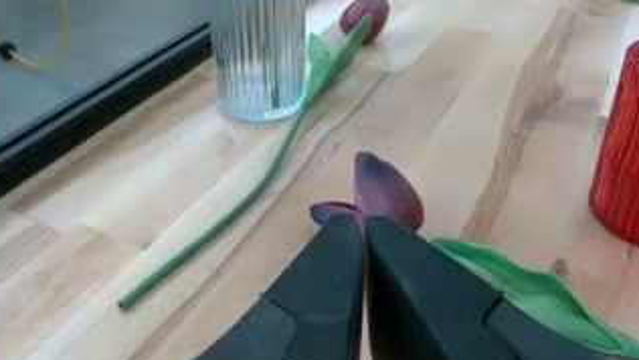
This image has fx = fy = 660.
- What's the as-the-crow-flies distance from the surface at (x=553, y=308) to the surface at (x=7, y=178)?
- About 28.5 cm.
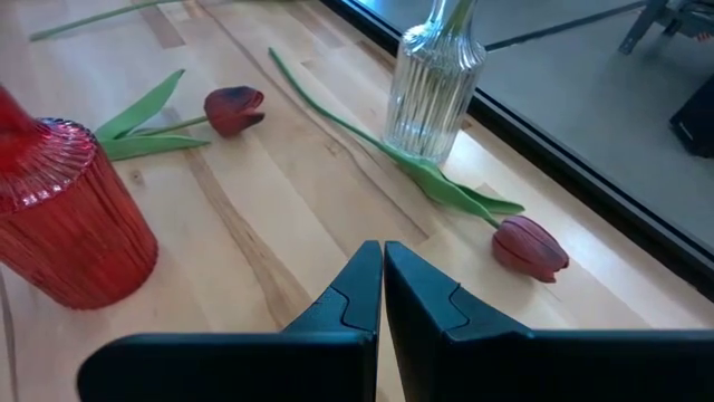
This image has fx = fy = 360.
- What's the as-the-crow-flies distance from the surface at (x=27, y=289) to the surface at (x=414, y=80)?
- About 26.4 cm.
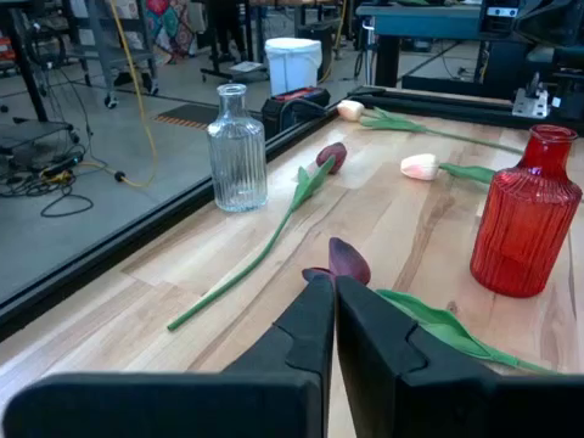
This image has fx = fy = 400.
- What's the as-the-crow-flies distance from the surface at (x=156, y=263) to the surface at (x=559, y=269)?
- About 35.6 cm.
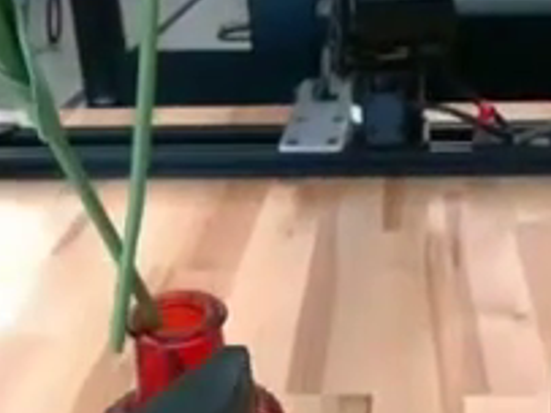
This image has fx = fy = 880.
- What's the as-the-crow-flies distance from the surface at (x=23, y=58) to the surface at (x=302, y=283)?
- About 34.1 cm.
